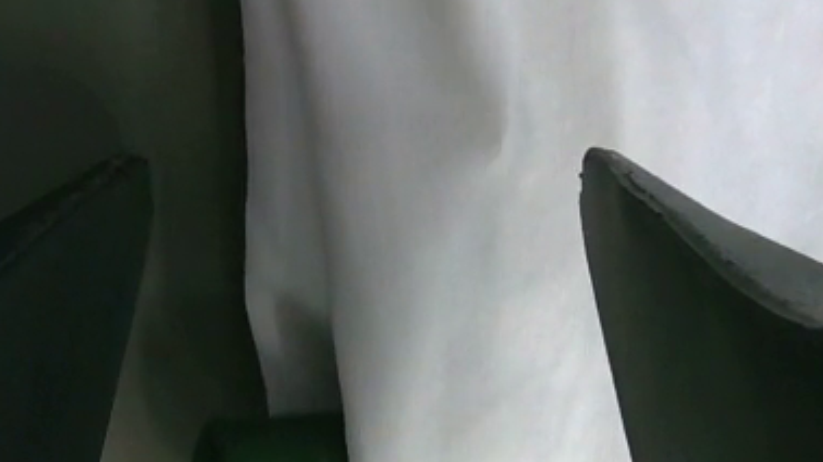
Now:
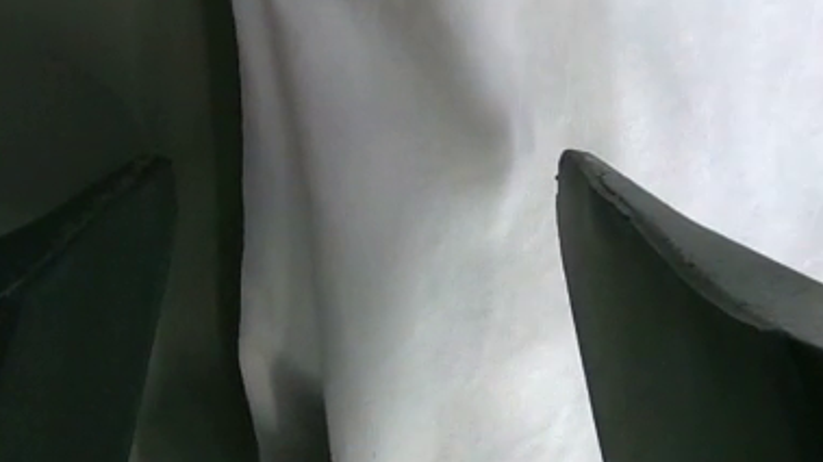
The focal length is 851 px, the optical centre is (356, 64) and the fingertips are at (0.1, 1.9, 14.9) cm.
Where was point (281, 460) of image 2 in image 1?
[288, 398]
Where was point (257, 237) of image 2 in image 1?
[259, 169]
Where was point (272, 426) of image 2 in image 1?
[278, 361]
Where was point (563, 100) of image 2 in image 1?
[558, 29]
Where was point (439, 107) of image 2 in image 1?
[435, 32]
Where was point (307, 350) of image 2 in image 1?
[312, 285]
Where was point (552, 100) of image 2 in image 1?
[548, 31]
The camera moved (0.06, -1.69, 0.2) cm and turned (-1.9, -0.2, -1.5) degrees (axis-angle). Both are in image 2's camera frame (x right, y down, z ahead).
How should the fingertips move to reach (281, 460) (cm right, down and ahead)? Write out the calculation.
Same point in image 1: (288, 398)
Lens distortion: small
Without the rotation = (288, 398) rotated by (1.9, 0.2, 1.5) degrees = (284, 364)
Parallax in y = 364 - 460 = -96 px
Pixels from centre = 364 - 64 = 300 px
Depth = (focal length × move down - pixels from centre × move ahead) / parallax = (851 × (-1.69) - 300 × 0.2) / (-96) = (-1438.19 - 60) / (-96) = -1498.19 / (-96) = 15.6 cm
Right of the camera = (x - centre x) × depth / focal length = (281 - 356) × 15.6 / 851 = -1.4 cm
Down from the camera = (y - centre y) × depth / focal length = (460 - 64) × 15.6 / 851 = 7.3 cm
Offset = (right, down, depth) - fingertips = (-1.4, 7.3, 15.6) - (0.1, 1.9, 14.9) = (-1.5, 5.4, 0.7) cm
Between the fingers? no
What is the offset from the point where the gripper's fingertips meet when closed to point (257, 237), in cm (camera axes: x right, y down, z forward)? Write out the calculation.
Same point in image 1: (259, 169)
Lens distortion: small
Without the rotation = (259, 169) rotated by (1.9, 0.2, 1.5) degrees = (260, 138)
Parallax in y = 138 - 237 = -99 px
Pixels from centre = 138 - 64 = 74 px
Depth = (focal length × move down - pixels from centre × move ahead) / parallax = (851 × (-1.69) - 74 × 0.2) / (-99) = (-1438.19 - 14.8) / (-99) = -1452.99 / (-99) = 14.7 cm
Right of the camera = (x - centre x) × depth / focal length = (257 - 356) × 14.7 / 851 = -1.7 cm
Down from the camera = (y - centre y) × depth / focal length = (237 - 64) × 14.7 / 851 = 3.0 cm
Offset = (right, down, depth) - fingertips = (-1.7, 3.0, 14.7) - (0.1, 1.9, 14.9) = (-1.8, 1.1, -0.2) cm
Between the fingers? yes
